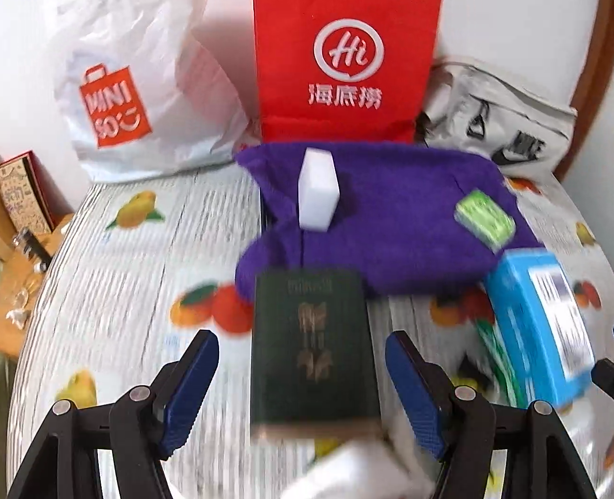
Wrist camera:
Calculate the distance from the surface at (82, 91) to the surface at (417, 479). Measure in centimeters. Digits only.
47.2

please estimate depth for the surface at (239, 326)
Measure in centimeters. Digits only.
24.3

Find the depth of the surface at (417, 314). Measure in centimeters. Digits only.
25.9

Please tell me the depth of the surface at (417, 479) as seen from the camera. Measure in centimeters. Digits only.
13.5

